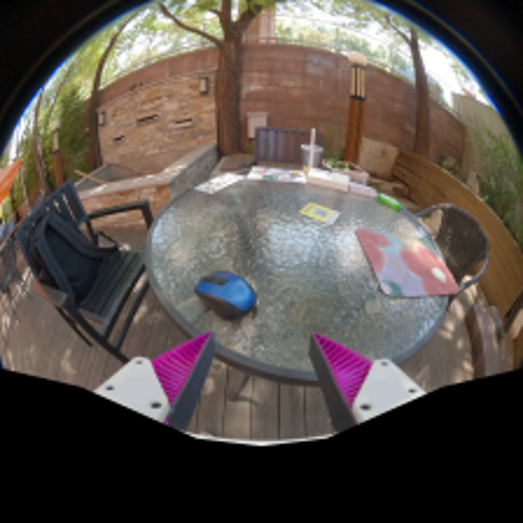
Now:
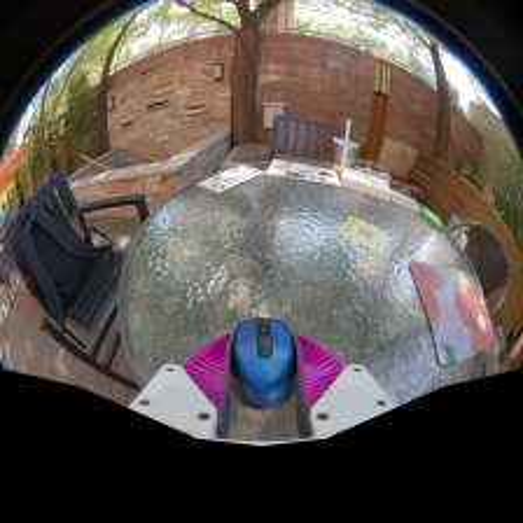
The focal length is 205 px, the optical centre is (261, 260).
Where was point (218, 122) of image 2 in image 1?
[205, 134]
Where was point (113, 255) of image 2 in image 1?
[119, 255]
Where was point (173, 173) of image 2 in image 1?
[167, 185]
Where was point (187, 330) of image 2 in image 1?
[195, 270]
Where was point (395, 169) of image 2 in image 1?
[377, 168]
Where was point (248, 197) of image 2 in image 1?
[234, 197]
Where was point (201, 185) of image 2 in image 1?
[197, 189]
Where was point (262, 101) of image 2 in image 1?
[246, 112]
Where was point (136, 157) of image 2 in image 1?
[128, 171]
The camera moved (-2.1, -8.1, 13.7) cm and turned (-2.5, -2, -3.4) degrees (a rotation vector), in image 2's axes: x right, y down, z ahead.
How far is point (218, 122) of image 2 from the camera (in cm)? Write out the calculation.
Match in image 1: (205, 134)
Lens distortion: too large to triangulate
Depth ≈ 257.9 cm
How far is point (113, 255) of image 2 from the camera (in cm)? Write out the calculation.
Match in image 1: (119, 255)
Lens distortion: too large to triangulate
Depth ≈ 70.0 cm
